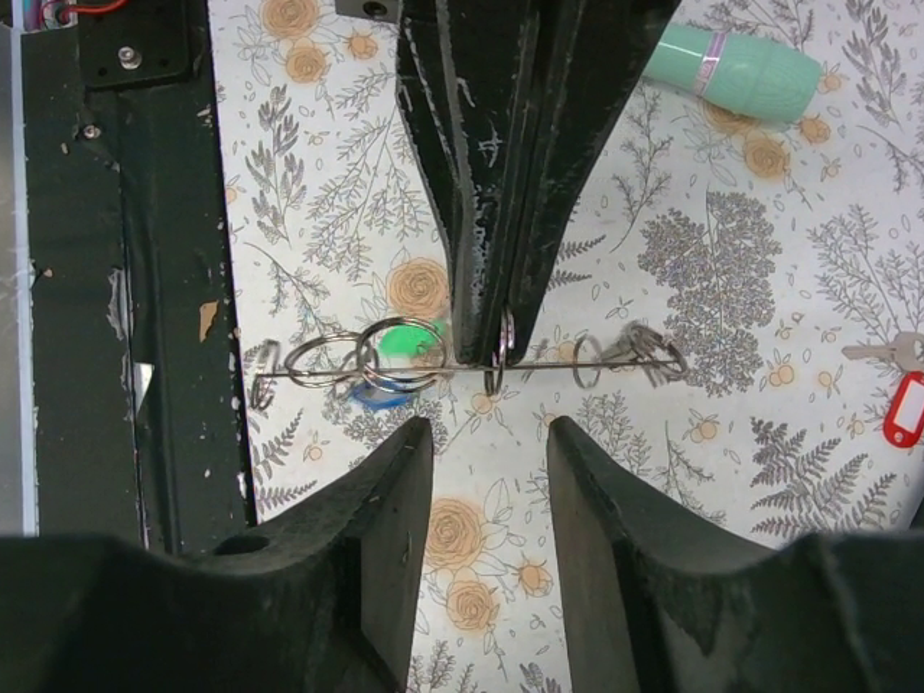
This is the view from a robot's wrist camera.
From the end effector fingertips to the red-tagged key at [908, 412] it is 0.34 m.
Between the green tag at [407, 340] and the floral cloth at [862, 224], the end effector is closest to the green tag.
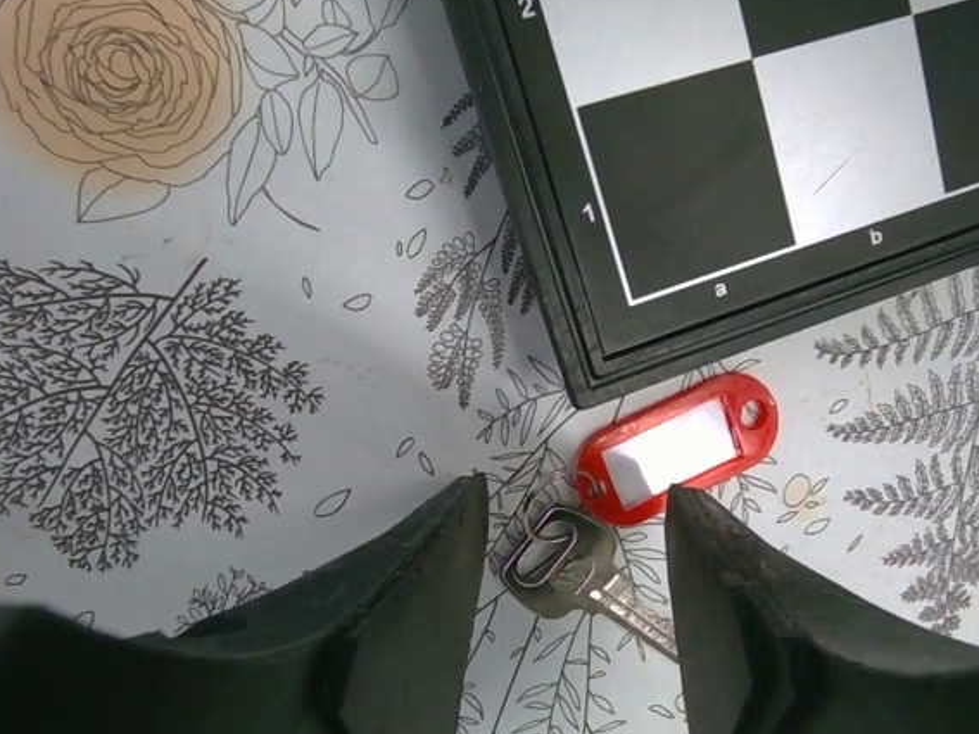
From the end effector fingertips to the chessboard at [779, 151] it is 0.08 m.
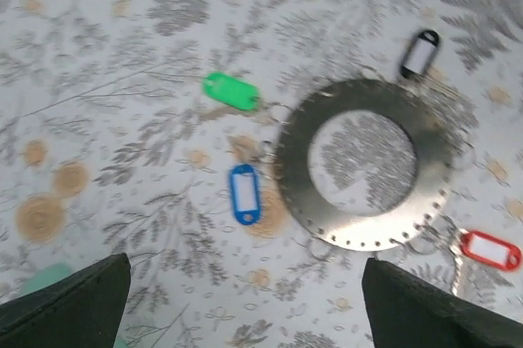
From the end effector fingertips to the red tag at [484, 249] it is 0.26 m.
